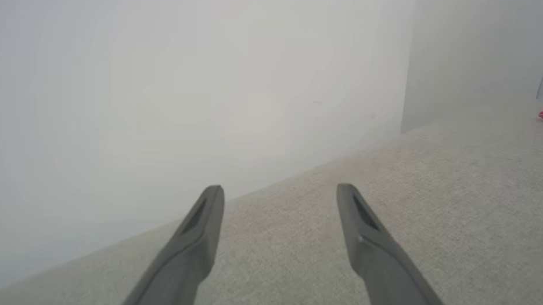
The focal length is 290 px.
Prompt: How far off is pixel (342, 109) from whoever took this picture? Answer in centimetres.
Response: The distance between the lens and pixel (342, 109) is 53.8 cm.

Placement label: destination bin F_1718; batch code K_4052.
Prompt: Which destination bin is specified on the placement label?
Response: The specified destination bin is F_1718.

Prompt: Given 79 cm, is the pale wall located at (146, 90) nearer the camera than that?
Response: Yep

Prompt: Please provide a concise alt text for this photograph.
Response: Gripper facing a plain corner

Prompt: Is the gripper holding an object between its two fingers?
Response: No, there is nothing between the two fingers.

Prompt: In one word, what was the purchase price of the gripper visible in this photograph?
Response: Unknown

